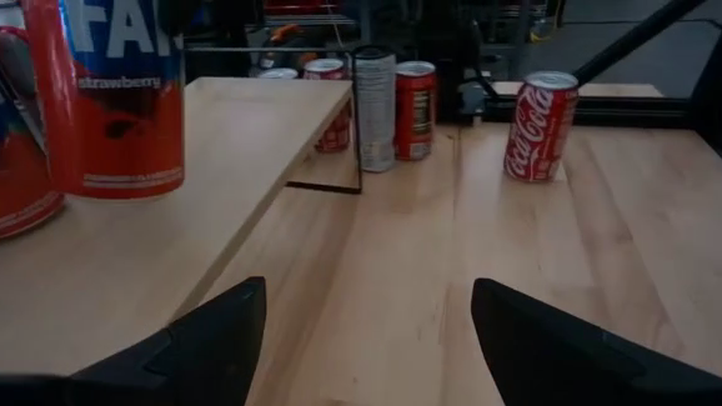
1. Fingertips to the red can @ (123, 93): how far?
14.7cm
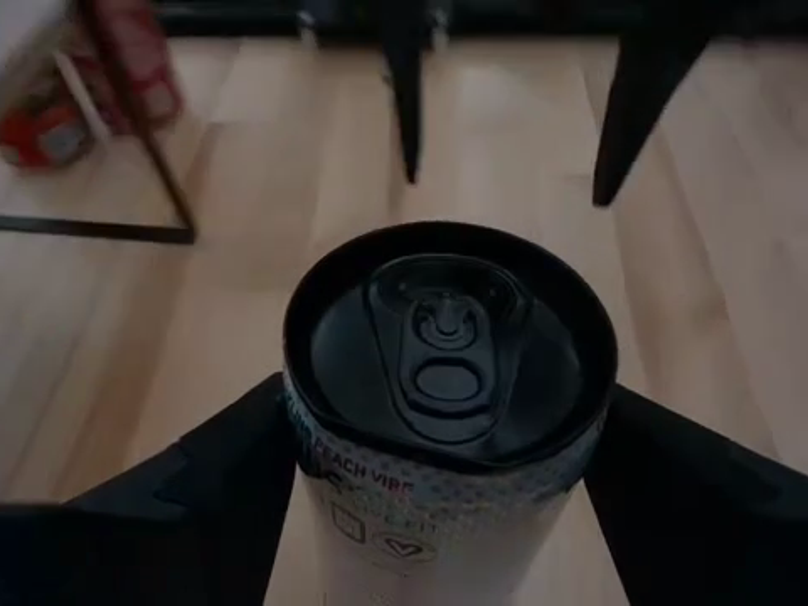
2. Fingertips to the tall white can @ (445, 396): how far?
2.8cm
